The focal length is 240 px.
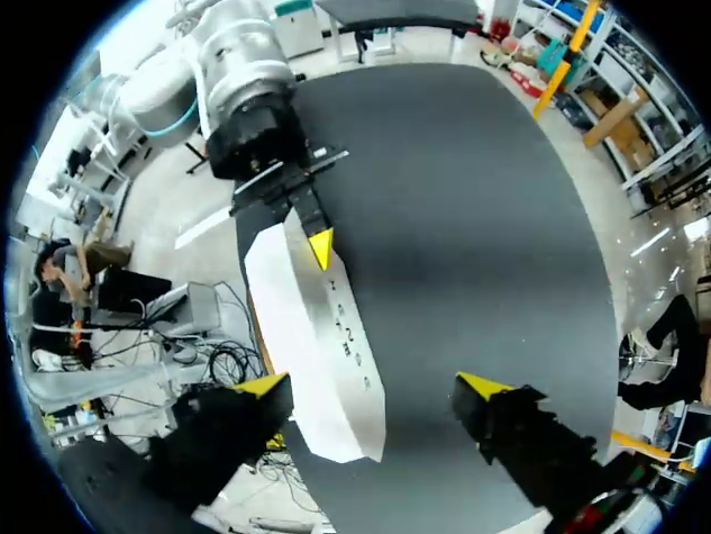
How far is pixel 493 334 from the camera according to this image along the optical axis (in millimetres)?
299

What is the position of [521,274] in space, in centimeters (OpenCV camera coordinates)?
(26.6, 0.8, 31.0)

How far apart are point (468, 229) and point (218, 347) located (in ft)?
3.878

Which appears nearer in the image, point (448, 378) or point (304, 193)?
point (304, 193)

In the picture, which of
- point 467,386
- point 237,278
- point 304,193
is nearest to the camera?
point 467,386

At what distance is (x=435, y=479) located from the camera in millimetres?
255

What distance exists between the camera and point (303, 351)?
162 mm

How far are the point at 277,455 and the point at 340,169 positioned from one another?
1420 millimetres

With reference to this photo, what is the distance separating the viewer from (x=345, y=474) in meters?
0.277

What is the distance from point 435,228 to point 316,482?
1.580ft

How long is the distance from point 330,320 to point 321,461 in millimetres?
286

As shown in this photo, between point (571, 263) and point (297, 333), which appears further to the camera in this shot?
point (571, 263)

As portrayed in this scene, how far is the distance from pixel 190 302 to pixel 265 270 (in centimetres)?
98.7

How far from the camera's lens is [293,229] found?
0.657 feet

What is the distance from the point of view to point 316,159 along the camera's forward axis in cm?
21.3

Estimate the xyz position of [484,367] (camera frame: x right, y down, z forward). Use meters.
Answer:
(0.192, 0.147, 0.290)

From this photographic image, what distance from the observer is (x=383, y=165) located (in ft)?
1.245

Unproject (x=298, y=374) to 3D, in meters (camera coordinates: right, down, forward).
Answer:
(-0.044, 0.079, 0.159)

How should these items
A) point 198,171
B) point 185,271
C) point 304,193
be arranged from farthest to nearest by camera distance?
1. point 198,171
2. point 185,271
3. point 304,193

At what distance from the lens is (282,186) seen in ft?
0.681

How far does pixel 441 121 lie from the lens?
1.281 ft

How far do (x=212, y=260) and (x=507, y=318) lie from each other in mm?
1466

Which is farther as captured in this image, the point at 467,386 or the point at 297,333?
the point at 297,333
